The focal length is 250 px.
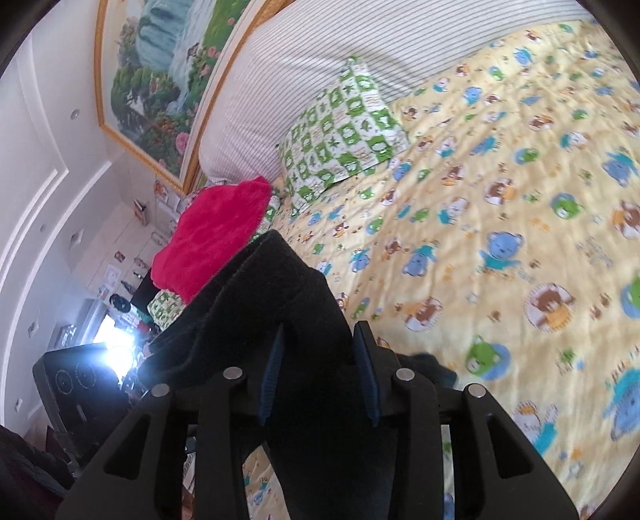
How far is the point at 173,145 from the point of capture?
1137 millimetres

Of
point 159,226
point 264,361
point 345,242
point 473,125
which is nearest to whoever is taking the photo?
point 264,361

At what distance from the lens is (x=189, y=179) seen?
54.41 inches

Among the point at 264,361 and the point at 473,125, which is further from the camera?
the point at 473,125

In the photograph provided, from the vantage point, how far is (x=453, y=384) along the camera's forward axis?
0.111m

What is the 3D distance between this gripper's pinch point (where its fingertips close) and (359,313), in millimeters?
116

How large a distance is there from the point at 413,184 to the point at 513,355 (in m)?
0.244

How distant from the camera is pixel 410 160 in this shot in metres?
0.323

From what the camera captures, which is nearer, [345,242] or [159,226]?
[345,242]

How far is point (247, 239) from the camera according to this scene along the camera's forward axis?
660 millimetres

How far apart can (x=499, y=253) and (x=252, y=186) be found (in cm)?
67.7

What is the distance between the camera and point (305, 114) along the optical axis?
1.593 feet

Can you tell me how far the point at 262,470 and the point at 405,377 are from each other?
24.0cm

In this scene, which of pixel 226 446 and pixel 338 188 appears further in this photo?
pixel 338 188

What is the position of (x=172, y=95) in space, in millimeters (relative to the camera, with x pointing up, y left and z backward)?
(797, 689, -804)

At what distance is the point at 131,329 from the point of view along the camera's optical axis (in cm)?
240.4

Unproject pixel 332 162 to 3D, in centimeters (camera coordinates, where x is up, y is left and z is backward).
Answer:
(19.6, -2.7, -44.8)

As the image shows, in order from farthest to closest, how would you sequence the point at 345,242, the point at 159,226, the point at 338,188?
the point at 159,226
the point at 338,188
the point at 345,242

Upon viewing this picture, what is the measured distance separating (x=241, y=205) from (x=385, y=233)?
1.666ft

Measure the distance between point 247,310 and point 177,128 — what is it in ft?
4.431

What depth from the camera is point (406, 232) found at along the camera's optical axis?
0.813 feet

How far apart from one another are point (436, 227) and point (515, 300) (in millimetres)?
112

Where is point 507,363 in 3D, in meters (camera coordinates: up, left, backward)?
(-0.053, -0.100, -0.092)

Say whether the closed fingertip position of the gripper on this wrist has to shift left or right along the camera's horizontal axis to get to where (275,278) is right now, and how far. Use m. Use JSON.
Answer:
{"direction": "left", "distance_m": 0.023}

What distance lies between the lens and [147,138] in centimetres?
114.4

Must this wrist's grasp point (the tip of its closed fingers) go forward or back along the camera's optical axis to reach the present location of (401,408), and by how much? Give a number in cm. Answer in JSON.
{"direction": "back", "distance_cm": 6.5}

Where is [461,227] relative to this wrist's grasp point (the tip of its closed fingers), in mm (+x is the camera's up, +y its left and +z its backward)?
(67, -119, -50)
